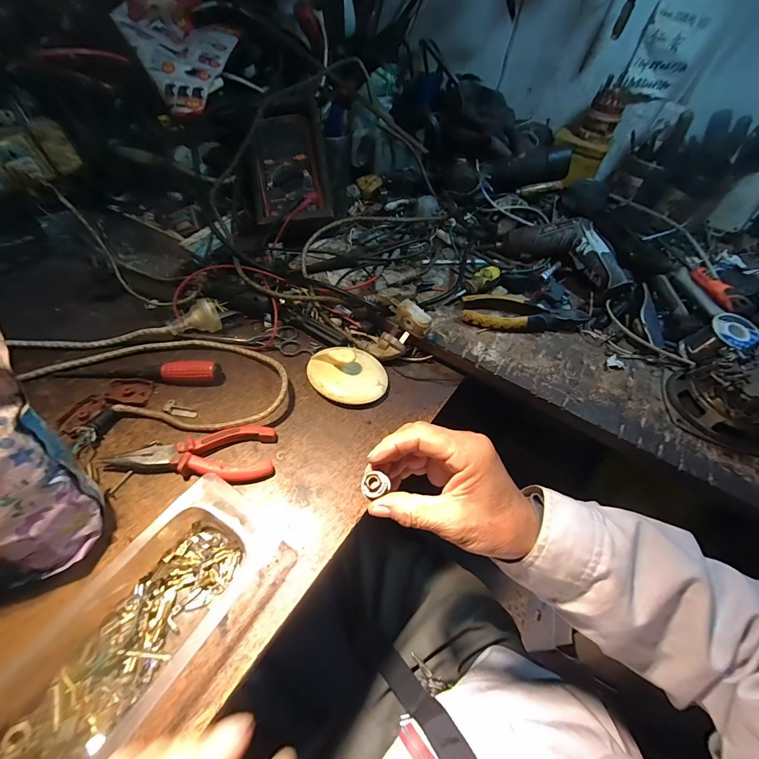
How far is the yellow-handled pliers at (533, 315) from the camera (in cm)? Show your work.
Opposite edges: (461, 309), (587, 322)
Real size across the line of sight ~ 16.2 cm
Apparent size = sqrt((587 - 461)**2 + (322 - 309)**2) = 127 px
Focal length ~ 350 px
Depth = focal length * real size / apparent size = 350 * 16.2 / 127 = 44.6 cm
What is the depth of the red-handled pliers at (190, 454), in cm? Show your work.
Opposite edges: (104, 466), (277, 440)
Real size across the line of sight ~ 16.1 cm
Apparent size = sqrt((277 - 104)**2 + (466 - 440)**2) = 175 px
Depth = focal length * real size / apparent size = 350 * 16.1 / 175 = 32.2 cm
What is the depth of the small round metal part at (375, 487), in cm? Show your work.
Opposite edges: (371, 470), (371, 501)
Real size across the line of sight ~ 2.3 cm
Apparent size = 501 - 470 = 31 px
Depth = focal length * real size / apparent size = 350 * 2.3 / 31 = 26.0 cm
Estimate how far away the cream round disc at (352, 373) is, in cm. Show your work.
Opposite edges: (307, 377), (388, 377)
Real size across the line of sight ~ 9.0 cm
Apparent size = 388 - 307 = 81 px
Depth = focal length * real size / apparent size = 350 * 9.0 / 81 = 38.9 cm
